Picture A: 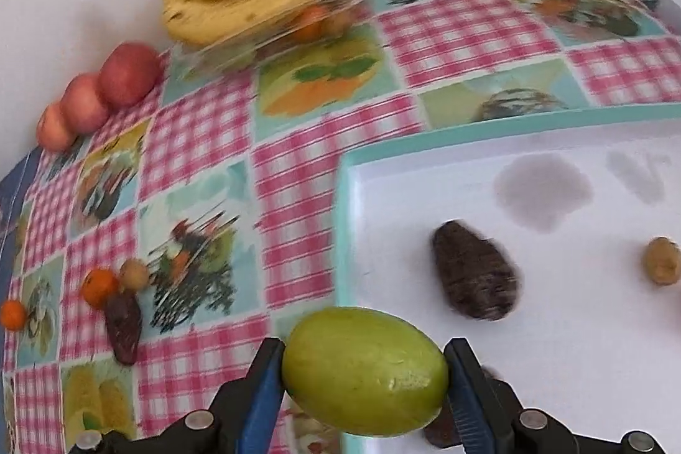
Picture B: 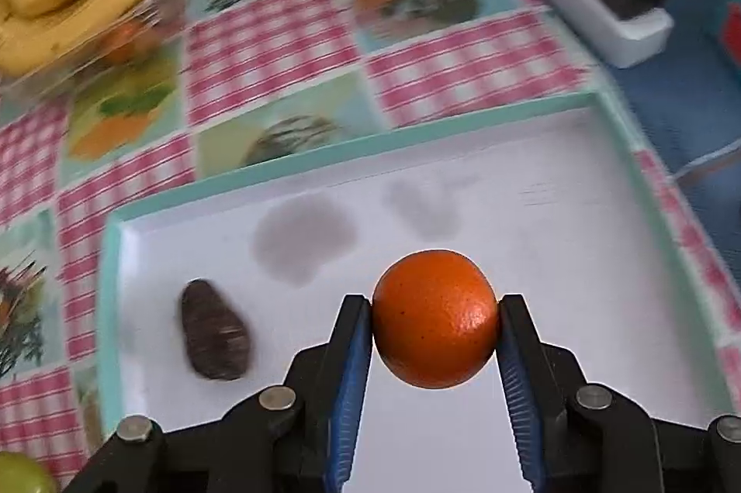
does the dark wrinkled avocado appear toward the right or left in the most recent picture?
left
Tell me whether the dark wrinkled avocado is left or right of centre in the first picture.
right
